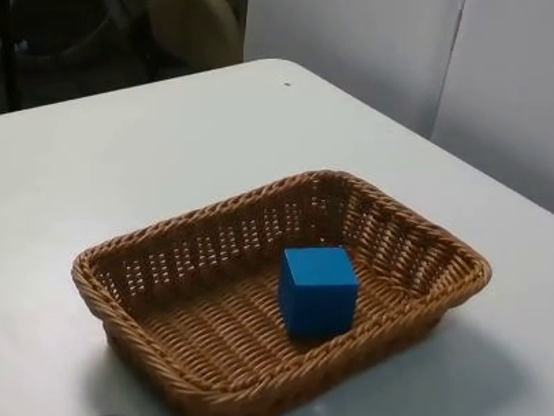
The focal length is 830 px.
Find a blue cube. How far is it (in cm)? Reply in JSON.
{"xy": [319, 279], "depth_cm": 63.6}
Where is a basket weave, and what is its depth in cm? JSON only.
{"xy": [179, 290], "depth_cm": 69.7}
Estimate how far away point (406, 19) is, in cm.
100.6
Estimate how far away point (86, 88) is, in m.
2.60
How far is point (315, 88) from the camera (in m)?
1.06
